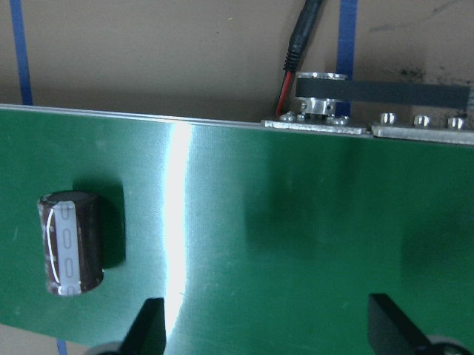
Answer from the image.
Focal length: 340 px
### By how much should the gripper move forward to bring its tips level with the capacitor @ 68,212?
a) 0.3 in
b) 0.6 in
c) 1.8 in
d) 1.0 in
d)

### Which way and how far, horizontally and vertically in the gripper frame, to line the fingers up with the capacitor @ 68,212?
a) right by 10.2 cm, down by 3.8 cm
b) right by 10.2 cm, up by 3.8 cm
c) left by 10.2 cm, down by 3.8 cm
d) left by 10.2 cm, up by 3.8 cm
d)

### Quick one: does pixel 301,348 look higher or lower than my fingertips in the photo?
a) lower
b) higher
a)

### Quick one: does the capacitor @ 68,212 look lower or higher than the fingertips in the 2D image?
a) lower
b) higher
b)

